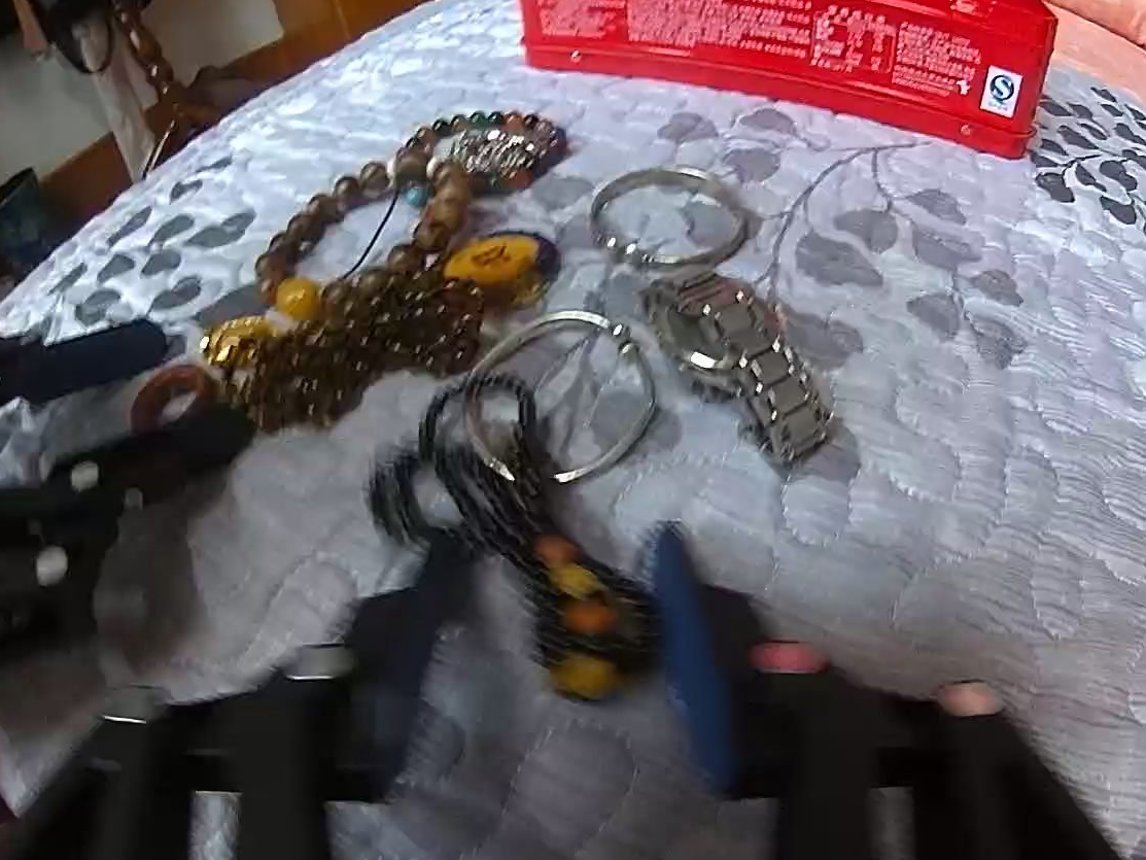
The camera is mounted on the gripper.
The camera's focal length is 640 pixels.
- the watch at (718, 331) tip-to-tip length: 2.1 inches
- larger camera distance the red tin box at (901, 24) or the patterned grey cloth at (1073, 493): the red tin box
